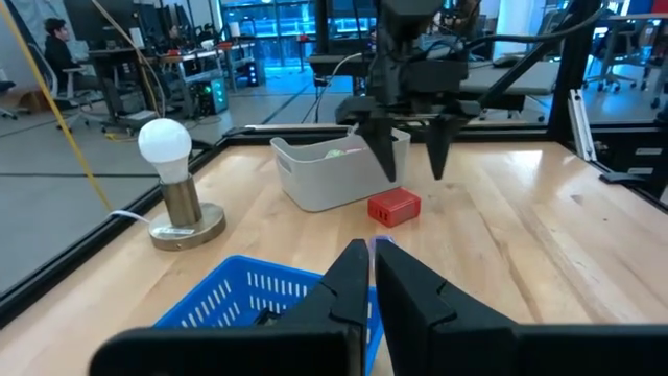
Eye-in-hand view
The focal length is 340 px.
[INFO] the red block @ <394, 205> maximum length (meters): 0.079
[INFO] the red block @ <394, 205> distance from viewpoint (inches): 18.9
